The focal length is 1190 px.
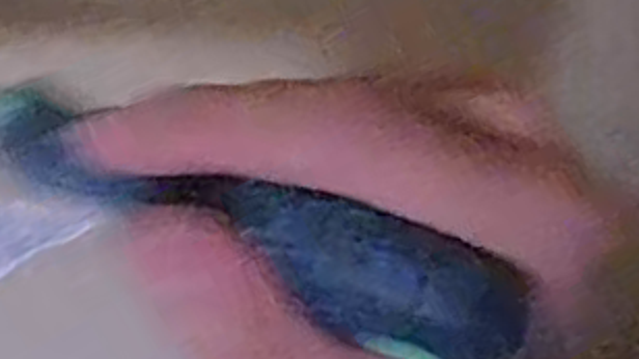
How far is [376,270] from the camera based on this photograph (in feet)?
0.691

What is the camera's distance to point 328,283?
211mm

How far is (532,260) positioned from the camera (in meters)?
0.214

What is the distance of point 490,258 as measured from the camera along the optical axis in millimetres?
211

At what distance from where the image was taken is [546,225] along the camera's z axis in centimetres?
21.8

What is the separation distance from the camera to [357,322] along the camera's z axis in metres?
0.212

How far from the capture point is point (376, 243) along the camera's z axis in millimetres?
210
